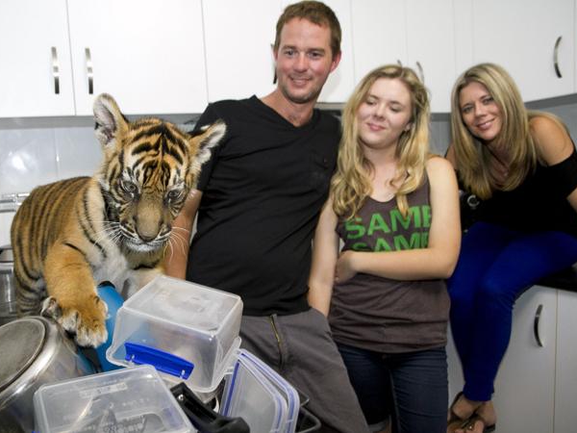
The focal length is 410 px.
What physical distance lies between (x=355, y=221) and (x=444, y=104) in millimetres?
1528

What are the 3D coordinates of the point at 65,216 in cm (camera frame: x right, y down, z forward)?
(-51, 0, 94)

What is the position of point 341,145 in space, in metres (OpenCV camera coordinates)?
(0.17, -0.23, 1.35)

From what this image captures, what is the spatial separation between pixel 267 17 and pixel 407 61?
856mm

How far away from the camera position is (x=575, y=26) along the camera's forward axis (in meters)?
2.31

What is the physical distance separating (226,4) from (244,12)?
3.6 inches

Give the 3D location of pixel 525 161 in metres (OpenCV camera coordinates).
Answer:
(0.87, -0.20, 1.52)

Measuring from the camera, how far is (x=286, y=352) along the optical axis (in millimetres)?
1147

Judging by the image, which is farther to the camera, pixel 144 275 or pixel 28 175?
pixel 28 175

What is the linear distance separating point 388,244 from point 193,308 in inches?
28.6

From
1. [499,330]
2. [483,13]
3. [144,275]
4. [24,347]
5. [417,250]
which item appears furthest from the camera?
[483,13]

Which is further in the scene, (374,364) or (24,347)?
(374,364)

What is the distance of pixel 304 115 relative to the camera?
134 centimetres

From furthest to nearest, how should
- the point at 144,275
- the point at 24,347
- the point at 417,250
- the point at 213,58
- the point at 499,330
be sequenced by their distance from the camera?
the point at 213,58 > the point at 499,330 > the point at 417,250 > the point at 144,275 > the point at 24,347

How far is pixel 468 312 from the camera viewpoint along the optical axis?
1.68 m

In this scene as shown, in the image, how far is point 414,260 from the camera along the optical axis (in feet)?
3.94

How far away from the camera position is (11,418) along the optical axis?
533 millimetres

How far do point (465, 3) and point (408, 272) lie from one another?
197cm

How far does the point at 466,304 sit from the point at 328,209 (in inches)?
31.1

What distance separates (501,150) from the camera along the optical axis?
1585 millimetres

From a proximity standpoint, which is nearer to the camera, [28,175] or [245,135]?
[245,135]

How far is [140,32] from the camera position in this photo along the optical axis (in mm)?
1791

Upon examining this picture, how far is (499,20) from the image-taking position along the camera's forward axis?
8.02 ft
